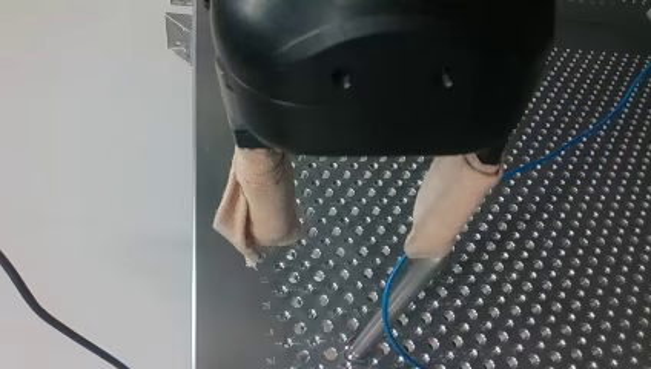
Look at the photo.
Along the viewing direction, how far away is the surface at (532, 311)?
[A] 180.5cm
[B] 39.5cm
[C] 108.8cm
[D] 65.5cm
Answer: [B]
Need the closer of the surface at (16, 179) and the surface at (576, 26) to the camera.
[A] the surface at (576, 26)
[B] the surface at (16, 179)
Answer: [B]
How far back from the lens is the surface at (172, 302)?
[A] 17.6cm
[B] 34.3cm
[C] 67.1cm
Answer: [B]
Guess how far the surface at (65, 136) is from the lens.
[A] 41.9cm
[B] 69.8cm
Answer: [A]
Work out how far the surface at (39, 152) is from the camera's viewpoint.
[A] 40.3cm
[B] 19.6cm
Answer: [A]
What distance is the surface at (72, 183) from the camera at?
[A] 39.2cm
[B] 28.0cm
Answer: [A]
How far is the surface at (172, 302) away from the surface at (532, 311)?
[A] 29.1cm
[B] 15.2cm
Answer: [A]
